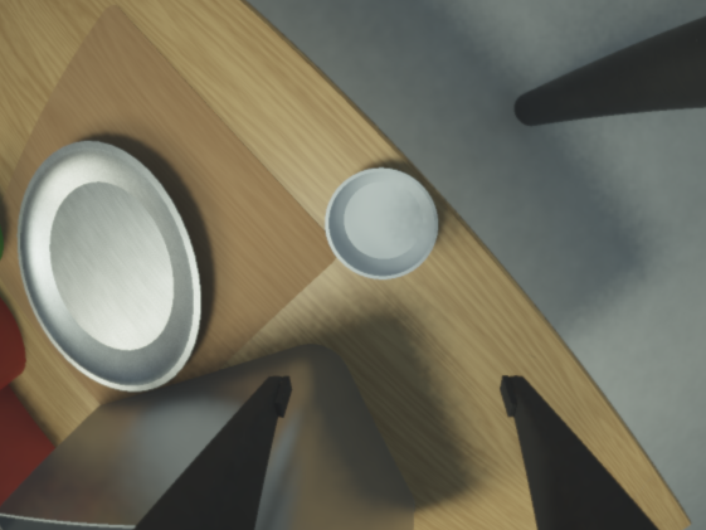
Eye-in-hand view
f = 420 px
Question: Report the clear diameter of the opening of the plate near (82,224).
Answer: 18.5 centimetres

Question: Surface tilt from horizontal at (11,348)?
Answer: 90 deg

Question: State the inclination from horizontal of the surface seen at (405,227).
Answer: 0 deg

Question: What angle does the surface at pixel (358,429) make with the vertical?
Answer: 0 deg

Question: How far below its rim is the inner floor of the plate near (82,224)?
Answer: 1.4 centimetres

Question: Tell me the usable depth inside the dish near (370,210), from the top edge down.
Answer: 1.3 centimetres

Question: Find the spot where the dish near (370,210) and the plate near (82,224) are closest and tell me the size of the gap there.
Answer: 8.7 centimetres

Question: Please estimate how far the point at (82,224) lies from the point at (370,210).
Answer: 22.2 centimetres

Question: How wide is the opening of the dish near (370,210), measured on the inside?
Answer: 5.9 centimetres

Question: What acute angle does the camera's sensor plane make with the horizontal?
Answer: 19 deg

